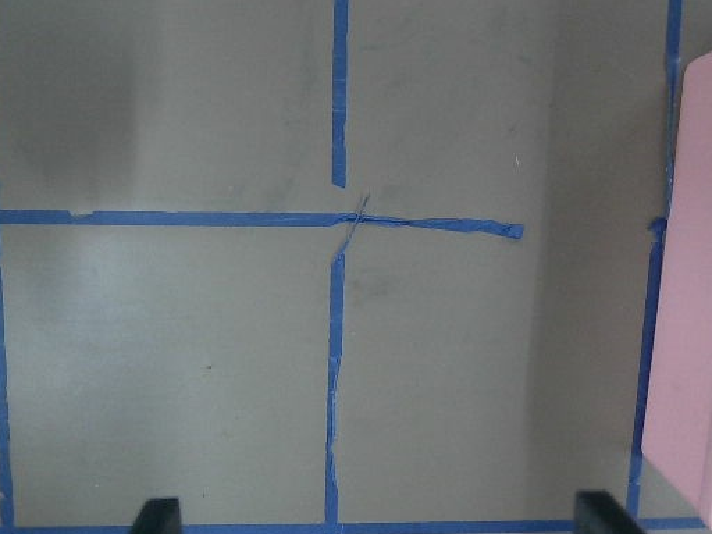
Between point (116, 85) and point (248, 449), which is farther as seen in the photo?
point (248, 449)

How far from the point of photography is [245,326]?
465mm

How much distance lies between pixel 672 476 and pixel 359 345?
0.766ft

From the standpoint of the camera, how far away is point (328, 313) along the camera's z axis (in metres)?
0.47

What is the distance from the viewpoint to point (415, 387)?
48.4cm

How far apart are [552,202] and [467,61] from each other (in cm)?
11.7

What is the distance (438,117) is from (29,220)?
0.29 meters

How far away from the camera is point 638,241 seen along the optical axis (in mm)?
486

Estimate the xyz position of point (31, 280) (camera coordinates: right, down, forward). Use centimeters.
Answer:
(-23.0, 0.9, 44.6)

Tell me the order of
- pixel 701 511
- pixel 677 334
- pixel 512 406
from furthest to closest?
pixel 512 406 → pixel 677 334 → pixel 701 511

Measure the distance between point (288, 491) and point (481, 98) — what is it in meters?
0.32

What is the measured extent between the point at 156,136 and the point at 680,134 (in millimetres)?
369

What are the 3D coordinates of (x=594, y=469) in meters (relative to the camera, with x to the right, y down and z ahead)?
(0.185, 0.157, 0.507)

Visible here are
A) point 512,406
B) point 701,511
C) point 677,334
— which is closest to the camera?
point 701,511

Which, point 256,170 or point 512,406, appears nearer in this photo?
point 256,170

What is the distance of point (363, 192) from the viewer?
461mm

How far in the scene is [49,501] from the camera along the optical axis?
0.47 meters

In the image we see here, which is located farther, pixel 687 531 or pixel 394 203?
pixel 687 531

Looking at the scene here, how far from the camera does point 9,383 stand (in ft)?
1.49

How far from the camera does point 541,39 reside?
1.505 ft

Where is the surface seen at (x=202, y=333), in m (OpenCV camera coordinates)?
(-0.111, 0.048, 0.463)

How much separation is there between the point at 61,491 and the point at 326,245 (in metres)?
0.27

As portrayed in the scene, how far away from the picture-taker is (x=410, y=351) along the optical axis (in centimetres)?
48.0
